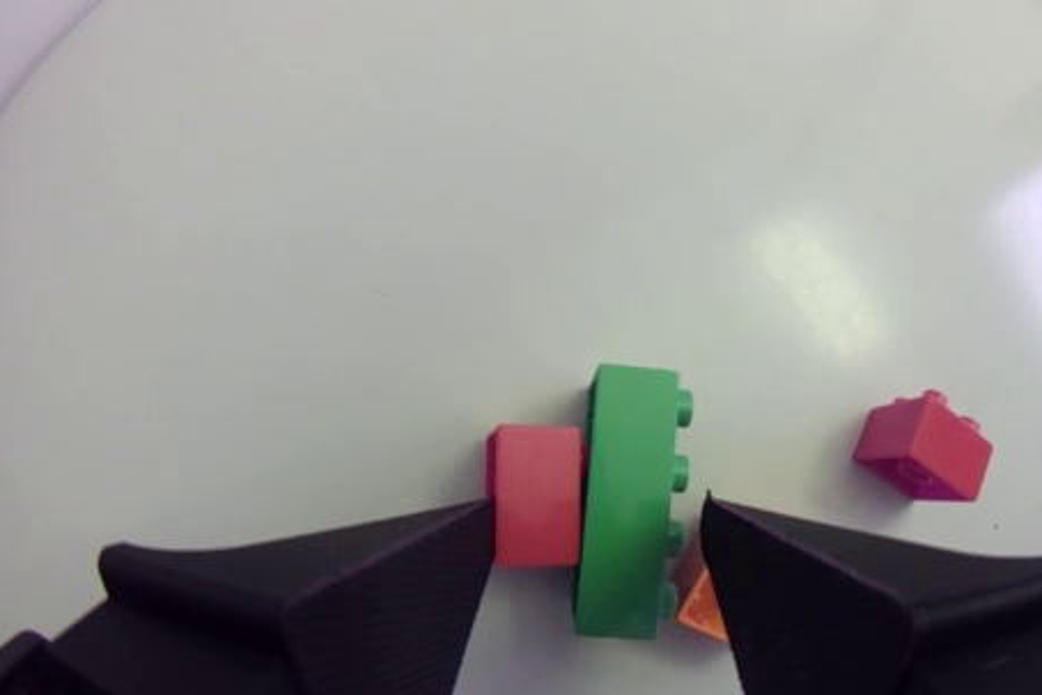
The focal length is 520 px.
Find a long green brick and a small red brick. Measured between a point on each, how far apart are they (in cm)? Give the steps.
Long green brick: at (625, 528), depth ~ 12.5 cm
Small red brick: at (533, 492), depth ~ 12.2 cm
Difference in the image plane ~ 2.4 cm
Depth difference = 12.5 - 12.2 = 0.3 cm
Total distance = sqrt(difference in the image plane**2 + depth difference**2) = sqrt(2.4**2 + 0.3**2) = 2.4 cm
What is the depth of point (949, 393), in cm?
15.6
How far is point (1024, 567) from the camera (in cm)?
5.0
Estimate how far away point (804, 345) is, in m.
0.154
